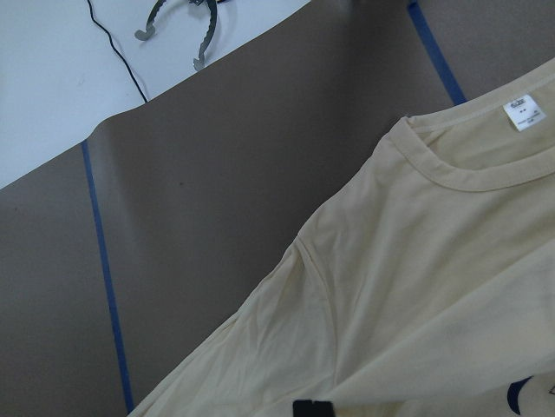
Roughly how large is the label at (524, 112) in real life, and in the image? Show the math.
Actual span ≈ 2.4 cm
Edges: (516, 99), (532, 124)
Span in the image = √((532 - 516)² + (124 - 99)²) = 30 px
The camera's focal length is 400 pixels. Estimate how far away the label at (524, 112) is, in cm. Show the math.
Distance = focal length × actual span / span in the image = 400 × 2.4 / 30 = 32.0 cm
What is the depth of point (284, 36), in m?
0.411
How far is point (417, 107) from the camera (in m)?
0.347
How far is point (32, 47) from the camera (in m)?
0.745
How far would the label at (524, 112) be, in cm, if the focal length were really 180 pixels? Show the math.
Distance = focal length × actual span / span in the image = 180 × 2.4 / 30 = 14.4 cm
